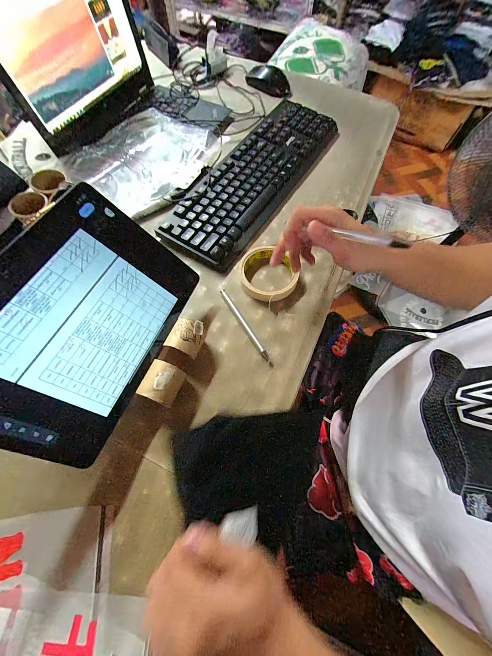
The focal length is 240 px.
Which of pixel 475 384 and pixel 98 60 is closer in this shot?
pixel 475 384

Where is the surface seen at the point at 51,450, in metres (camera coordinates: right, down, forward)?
(-0.177, 0.112, 0.221)

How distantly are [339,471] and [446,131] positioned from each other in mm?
2542

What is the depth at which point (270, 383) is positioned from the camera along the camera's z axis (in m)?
0.312

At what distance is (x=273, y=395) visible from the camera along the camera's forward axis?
30.4 centimetres

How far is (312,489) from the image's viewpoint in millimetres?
430

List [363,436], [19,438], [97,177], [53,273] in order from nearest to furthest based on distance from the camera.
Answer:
[19,438], [53,273], [363,436], [97,177]

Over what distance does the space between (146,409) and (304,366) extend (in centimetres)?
20.8

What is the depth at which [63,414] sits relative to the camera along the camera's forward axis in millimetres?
231

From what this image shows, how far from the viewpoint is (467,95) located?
1.587 metres

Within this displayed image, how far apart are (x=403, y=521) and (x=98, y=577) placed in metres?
0.346

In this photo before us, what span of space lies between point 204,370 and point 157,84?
718 millimetres

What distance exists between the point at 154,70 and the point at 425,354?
96.4cm

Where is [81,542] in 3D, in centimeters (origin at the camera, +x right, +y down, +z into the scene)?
(-16.7, 21.8, 24.8)

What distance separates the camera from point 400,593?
38.1cm

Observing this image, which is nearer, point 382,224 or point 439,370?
point 439,370

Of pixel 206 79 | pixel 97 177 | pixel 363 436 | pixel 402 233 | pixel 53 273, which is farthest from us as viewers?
pixel 402 233

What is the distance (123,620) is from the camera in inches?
8.89

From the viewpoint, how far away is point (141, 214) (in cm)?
43.4

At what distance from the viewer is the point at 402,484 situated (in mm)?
304

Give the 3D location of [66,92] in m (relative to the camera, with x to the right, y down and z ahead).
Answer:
(-0.331, -0.435, 0.449)

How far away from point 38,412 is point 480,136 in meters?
2.528

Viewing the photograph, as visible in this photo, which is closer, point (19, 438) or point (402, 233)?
point (19, 438)
